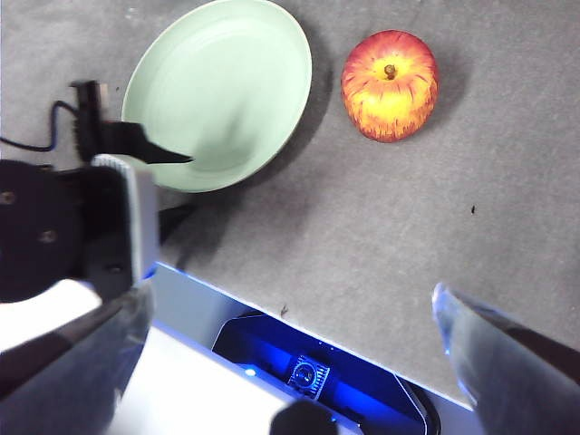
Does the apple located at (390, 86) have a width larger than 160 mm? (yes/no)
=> no
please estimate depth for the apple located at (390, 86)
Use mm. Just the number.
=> 276
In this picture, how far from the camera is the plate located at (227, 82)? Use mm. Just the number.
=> 414
